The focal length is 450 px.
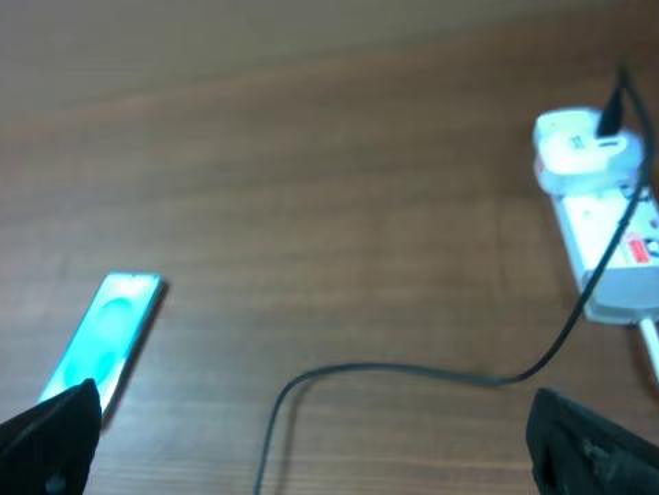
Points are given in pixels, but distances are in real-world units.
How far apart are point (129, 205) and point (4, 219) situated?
18.4 centimetres

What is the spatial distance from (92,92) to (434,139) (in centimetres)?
52.9

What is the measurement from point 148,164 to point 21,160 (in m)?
0.23

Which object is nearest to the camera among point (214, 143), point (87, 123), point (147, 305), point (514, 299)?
point (514, 299)

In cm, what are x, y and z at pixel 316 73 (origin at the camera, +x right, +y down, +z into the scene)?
(-1.8, -23.0, 58.8)

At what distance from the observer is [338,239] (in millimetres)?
415

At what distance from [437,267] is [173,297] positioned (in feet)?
0.79

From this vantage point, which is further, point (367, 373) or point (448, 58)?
point (448, 58)

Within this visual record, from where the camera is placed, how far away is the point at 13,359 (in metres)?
0.41

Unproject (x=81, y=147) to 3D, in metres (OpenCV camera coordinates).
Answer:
(-0.346, -0.139, 0.606)

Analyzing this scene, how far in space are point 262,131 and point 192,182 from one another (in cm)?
10.5

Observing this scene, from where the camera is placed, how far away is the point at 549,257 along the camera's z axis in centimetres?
35.9

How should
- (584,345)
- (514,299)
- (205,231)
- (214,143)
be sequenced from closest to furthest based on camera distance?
(584,345)
(514,299)
(205,231)
(214,143)

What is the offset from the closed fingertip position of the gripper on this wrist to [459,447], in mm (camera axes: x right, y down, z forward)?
(88, 96, 197)

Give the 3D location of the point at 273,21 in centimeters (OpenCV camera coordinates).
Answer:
(-7.3, -29.3, 57.3)

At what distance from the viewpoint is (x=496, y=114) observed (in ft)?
1.54

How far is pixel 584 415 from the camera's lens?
0.08 metres

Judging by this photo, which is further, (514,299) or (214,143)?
(214,143)

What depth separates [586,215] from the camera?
346 millimetres

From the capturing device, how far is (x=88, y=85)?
657 mm

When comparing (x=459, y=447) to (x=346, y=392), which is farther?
(x=346, y=392)

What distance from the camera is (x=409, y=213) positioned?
1.361 feet

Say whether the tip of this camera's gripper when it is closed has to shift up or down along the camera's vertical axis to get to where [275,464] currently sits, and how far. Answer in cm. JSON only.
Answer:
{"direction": "down", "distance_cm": 11.6}

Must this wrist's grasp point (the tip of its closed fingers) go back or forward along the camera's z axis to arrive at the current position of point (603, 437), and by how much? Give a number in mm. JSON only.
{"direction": "back", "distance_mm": 22}

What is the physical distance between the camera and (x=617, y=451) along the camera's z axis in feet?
0.23

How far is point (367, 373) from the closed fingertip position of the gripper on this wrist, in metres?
0.25

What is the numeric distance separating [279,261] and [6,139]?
1.813 ft
